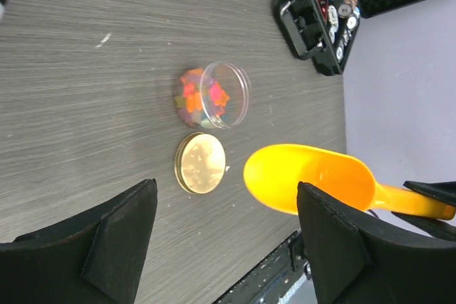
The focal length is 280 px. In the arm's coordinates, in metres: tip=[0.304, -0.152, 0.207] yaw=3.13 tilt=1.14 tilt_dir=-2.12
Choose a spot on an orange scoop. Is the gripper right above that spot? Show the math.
Orange scoop: pixel (281, 165)
Where the gripper would land: (81, 170)
Offset right in the image ≈ 0.090 m
Offset up in the image ≈ 0.007 m
Image right, in the arm's axes = (cos(yaw), sin(yaw)) = (cos(3.13), sin(3.13)) = (-1.000, 0.012)
Image up, in the arm's axes = (-sin(yaw), cos(yaw)) = (-0.012, -1.000)
Move = offset right · image right + offset up · image up = 0.090 · (-1.000, 0.012) + 0.007 · (-0.012, -1.000) = (-0.090, -0.006) m
Goal = tip + move = (0.304, -0.152) + (-0.090, -0.006) = (0.214, -0.158) m
Length of the move = √((-0.090)² + (-0.006)²) = 0.090 m
Lined up (within 0.02 m)? 0.090 ≥ 0.02, so no
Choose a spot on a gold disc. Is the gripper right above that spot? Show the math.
Gold disc: pixel (200, 152)
Where the gripper would land: (81, 170)
Offset right in the image ≈ 0.148 m
Offset up in the image ≈ 0.019 m
Image right, in the arm's axes = (cos(yaw), sin(yaw)) = (cos(3.13), sin(3.13)) = (-1.000, 0.012)
Image up, in the arm's axes = (-sin(yaw), cos(yaw)) = (-0.012, -1.000)
Move = offset right · image right + offset up · image up = 0.148 · (-1.000, 0.012) + 0.019 · (-0.012, -1.000) = (-0.148, -0.017) m
Goal = tip + move = (0.304, -0.152) + (-0.148, -0.017) = (0.156, -0.169) m
Length of the move = √((-0.148)² + (-0.017)²) = 0.149 m
Lined up (within 0.02 m)? 0.149 ≥ 0.02, so no
